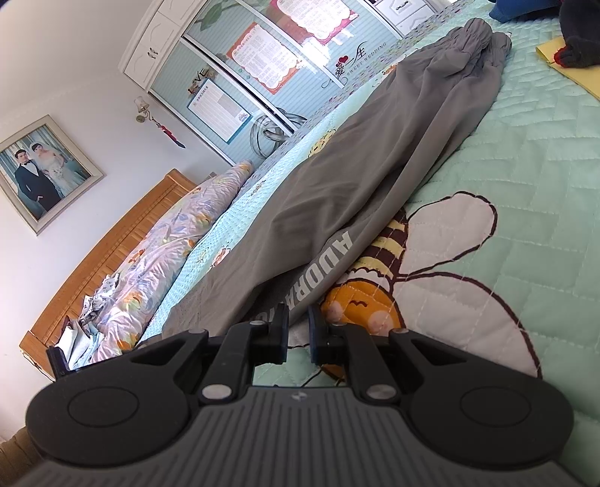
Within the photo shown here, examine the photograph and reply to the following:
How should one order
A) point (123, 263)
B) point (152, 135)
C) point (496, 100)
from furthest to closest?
point (152, 135) → point (123, 263) → point (496, 100)

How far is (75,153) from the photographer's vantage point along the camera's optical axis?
1584mm

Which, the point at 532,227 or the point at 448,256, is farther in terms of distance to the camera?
the point at 448,256

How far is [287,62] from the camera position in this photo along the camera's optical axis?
2110mm

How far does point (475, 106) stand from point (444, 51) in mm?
78

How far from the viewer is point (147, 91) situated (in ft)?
7.828

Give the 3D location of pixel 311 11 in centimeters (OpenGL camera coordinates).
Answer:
(8.2, 194.5, -173.6)

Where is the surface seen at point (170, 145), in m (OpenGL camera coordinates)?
(-1.254, 0.952, -2.364)

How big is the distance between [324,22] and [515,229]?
8.250 feet

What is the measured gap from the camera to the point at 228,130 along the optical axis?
2.640 m

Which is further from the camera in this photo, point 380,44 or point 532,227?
point 380,44

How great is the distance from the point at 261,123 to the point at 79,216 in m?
1.836

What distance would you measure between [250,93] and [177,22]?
112.1cm

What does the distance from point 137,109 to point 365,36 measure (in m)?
2.236

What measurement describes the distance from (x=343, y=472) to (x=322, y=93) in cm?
261.8

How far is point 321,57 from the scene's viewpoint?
201.5 centimetres

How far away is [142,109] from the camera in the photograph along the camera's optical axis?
2200 mm

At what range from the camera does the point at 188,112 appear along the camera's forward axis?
256.4 cm

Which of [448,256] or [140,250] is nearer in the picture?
[448,256]

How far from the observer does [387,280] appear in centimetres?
13.2

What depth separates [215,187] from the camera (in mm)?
1586

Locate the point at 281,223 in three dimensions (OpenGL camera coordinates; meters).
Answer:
(-0.012, 0.013, -0.173)

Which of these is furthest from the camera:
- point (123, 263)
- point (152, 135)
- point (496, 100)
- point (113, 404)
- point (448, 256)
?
point (152, 135)
